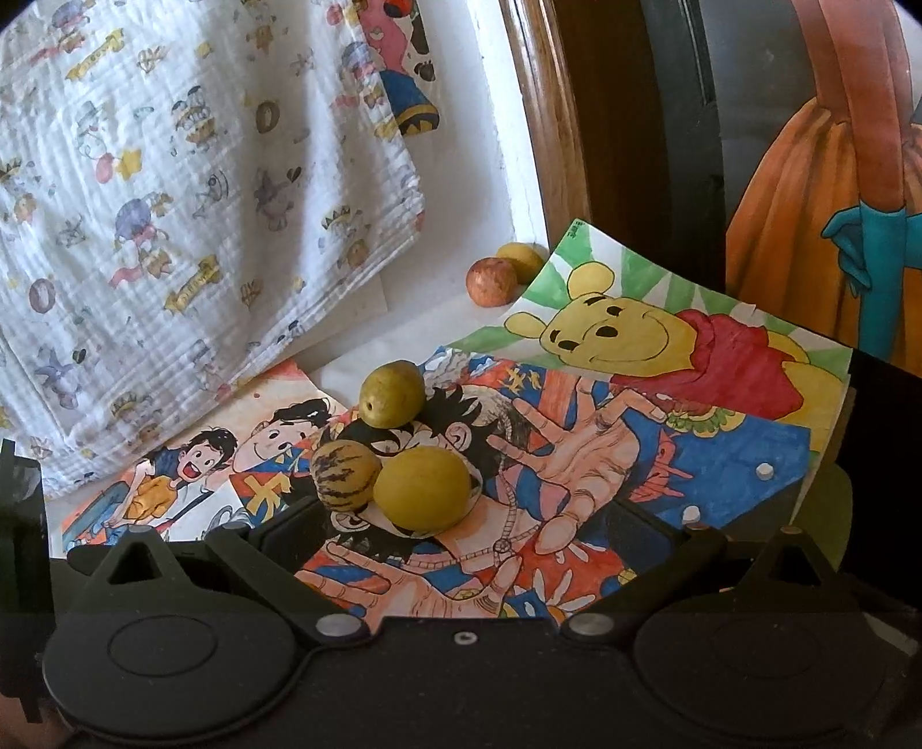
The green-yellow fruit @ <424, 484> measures 6.1 centimeters across.
